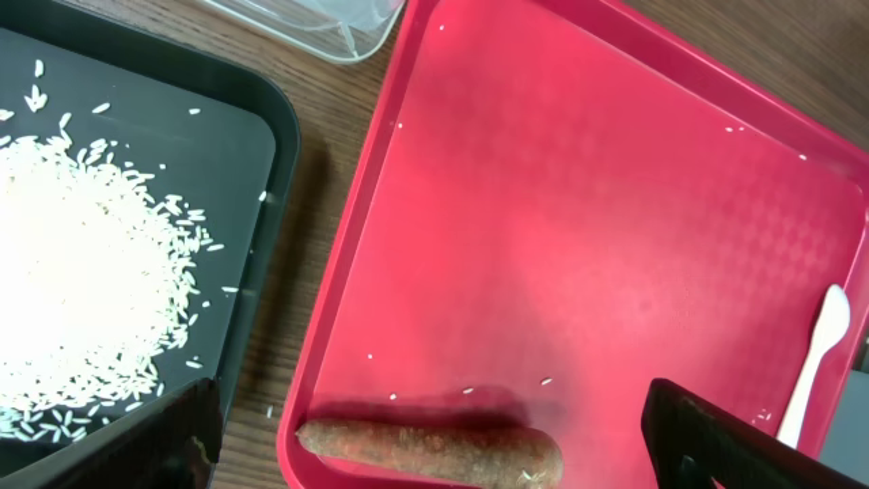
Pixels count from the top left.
[request] If the camera pans right, does the black tray @ (227,148) leave the frame later or earlier than whatever is at the centre right now?
[reply] earlier
[request] Suppose the image is cut down the middle and the two halves trade places. Would the white spoon @ (834,318) then sit in the left-hand half?
[reply] yes
[request] Suppose a robot drags the black tray @ (227,148) a little to the right. Relative to the image, is that away from the centre or toward the centre?
[reply] toward the centre
